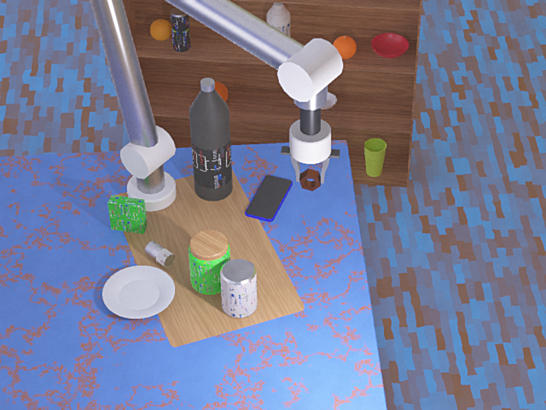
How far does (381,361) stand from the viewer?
377.6 centimetres

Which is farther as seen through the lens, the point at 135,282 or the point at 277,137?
the point at 277,137

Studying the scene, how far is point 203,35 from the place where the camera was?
4.124 meters

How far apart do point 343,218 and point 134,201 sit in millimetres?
471

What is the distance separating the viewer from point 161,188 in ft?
10.189

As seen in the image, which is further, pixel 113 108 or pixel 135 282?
pixel 113 108

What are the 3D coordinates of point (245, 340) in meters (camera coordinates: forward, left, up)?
(2.828, 0.057, -0.279)

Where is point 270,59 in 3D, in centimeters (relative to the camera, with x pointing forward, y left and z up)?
(255.7, 0.4, 27.1)

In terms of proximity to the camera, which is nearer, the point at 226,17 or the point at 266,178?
the point at 226,17

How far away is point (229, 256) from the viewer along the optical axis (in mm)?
2889

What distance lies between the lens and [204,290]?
9.541 ft

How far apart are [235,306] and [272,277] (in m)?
0.149

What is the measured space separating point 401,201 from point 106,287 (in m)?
1.532

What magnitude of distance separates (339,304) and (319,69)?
60.0cm

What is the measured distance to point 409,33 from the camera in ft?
13.386

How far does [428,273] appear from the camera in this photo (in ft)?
13.178

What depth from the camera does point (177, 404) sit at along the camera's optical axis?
8.887 ft
